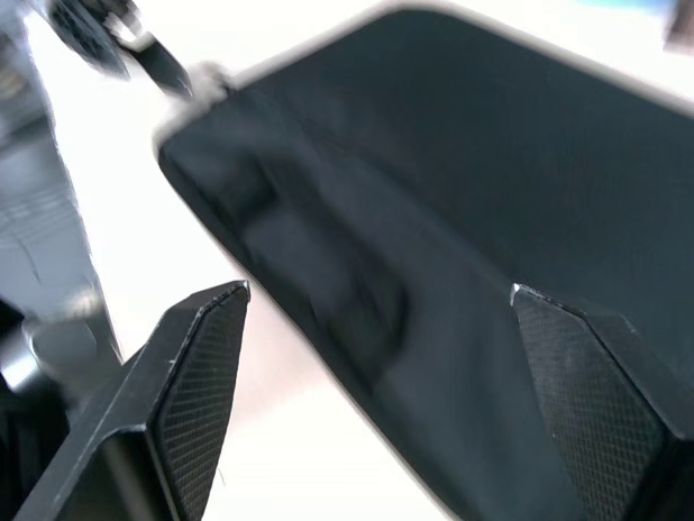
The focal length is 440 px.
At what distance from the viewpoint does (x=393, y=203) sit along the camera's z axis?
0.288m

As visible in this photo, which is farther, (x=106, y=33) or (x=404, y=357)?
(x=106, y=33)

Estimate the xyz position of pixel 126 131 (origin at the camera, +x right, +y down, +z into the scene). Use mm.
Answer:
(-199, -116, 393)

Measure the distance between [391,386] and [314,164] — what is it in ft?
0.548

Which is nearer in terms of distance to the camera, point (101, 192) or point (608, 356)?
point (608, 356)

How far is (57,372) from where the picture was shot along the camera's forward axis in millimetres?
409

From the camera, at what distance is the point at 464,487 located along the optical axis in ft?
0.664

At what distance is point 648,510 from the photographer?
0.061 m

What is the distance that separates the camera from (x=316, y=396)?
243 mm

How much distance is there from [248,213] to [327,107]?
0.114 meters

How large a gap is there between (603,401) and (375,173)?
25.1cm

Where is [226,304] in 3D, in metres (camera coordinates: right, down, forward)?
(-0.024, 0.009, 0.087)

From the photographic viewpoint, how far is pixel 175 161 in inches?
13.94

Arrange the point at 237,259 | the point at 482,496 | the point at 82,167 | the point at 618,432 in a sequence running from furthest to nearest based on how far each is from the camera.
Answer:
1. the point at 82,167
2. the point at 237,259
3. the point at 482,496
4. the point at 618,432

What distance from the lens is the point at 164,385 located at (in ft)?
0.204

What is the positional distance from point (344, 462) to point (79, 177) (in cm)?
32.8

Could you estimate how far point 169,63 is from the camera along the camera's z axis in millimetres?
369

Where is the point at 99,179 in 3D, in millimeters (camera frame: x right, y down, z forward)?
(-211, -69, 372)

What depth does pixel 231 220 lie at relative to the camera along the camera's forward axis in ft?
1.022

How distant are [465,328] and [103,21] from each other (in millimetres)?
336

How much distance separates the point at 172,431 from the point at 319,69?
0.374 meters

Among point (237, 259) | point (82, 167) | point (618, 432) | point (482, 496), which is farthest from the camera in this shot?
point (82, 167)

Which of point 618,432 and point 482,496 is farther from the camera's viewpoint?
point 482,496
